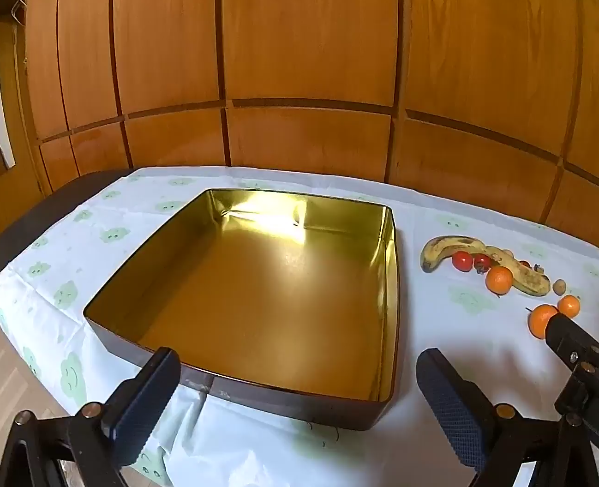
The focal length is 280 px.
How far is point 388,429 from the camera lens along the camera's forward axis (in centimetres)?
18.1

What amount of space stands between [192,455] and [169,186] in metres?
0.545

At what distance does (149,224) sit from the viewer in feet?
1.464

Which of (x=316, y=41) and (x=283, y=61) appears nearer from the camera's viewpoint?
(x=316, y=41)

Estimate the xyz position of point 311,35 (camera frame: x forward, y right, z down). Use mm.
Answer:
(449, 24, -411)

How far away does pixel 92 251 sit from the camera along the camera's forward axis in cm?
38.7

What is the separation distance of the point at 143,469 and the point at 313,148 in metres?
0.607

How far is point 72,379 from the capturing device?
202 mm

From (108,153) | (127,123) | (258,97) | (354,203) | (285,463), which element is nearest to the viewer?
(285,463)

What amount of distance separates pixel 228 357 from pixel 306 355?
7.2 centimetres

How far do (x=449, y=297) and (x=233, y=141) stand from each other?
1.844ft

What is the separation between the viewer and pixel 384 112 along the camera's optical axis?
50.2cm

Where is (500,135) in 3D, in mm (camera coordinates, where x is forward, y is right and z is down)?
(431, 399, -224)

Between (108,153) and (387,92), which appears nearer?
(387,92)

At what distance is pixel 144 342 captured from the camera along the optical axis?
0.807 ft

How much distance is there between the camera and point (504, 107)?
1.303ft

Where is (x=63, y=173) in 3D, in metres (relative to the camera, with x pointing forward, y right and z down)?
(0.912, -1.046, -0.340)

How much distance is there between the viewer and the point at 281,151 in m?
0.615

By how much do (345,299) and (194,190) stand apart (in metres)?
0.393

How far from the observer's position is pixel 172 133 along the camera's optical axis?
669mm

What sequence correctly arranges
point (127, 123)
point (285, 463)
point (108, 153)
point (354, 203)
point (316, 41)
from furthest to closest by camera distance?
point (108, 153) > point (127, 123) > point (316, 41) > point (354, 203) > point (285, 463)

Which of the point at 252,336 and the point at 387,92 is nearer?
the point at 252,336

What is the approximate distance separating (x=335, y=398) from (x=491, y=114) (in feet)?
1.842
